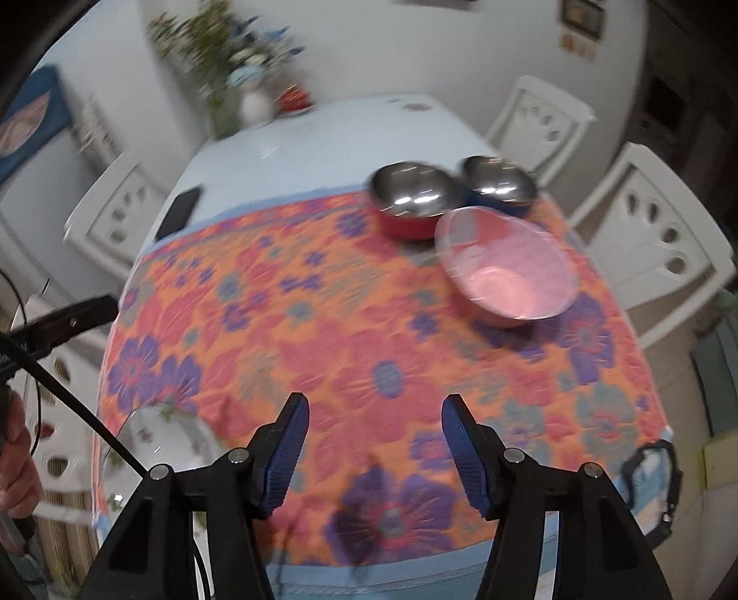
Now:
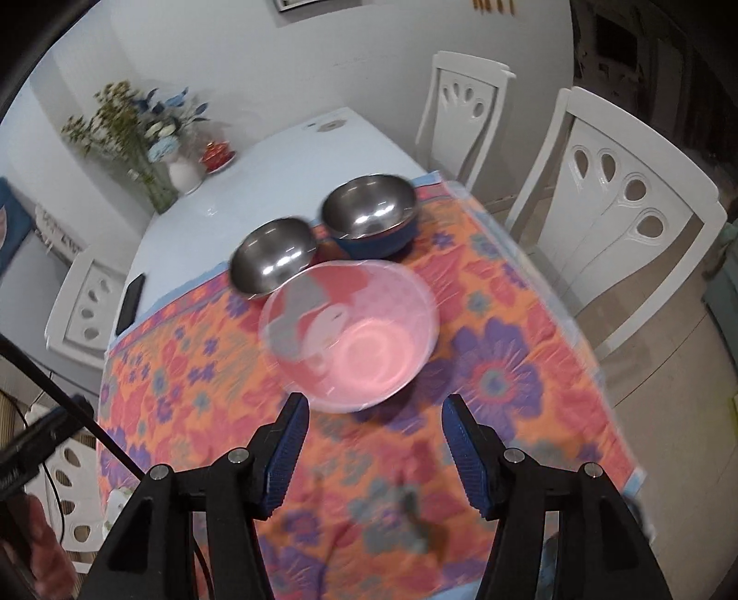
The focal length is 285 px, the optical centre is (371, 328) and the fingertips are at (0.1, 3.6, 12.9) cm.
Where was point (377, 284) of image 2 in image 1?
[515, 239]
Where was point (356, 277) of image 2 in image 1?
[500, 228]
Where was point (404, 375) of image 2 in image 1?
[530, 314]
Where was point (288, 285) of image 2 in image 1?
[458, 213]
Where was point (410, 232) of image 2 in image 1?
[524, 212]
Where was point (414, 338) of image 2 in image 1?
[537, 289]
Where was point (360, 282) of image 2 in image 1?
[502, 233]
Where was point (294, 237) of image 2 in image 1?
[432, 182]
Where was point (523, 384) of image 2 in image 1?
[602, 343]
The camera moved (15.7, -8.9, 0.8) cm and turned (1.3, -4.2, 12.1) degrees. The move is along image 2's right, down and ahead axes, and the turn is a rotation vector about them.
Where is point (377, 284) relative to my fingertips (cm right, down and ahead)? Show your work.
Match in image 1: (515, 239)
Lens distortion: too large to triangulate
Depth ≈ 26.8 cm
Right of the camera = (x - centre x) · depth / focal length = (377 - 371) · 26.8 / 285 = 0.6 cm
Down from the camera = (y - centre y) · depth / focal length = (284 - 328) · 26.8 / 285 = -4.1 cm
From the fingertips = (right, down, depth) - fingertips = (0.6, -4.1, 26.8) - (0.1, 3.6, 12.9) = (0.5, -7.7, 13.9) cm
Between the fingers? no
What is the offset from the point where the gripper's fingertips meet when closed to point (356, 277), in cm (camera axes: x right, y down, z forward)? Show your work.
Match in image 1: (500, 228)
Lens distortion: too large to triangulate
Depth ≈ 26.9 cm
Right of the camera = (x - centre x) · depth / focal length = (356 - 371) · 26.9 / 285 = -1.4 cm
Down from the camera = (y - centre y) · depth / focal length = (277 - 328) · 26.9 / 285 = -4.8 cm
From the fingertips = (right, down, depth) - fingertips = (-1.4, -4.8, 26.9) - (0.1, 3.6, 12.9) = (-1.5, -8.4, 14.0) cm
Between the fingers? no
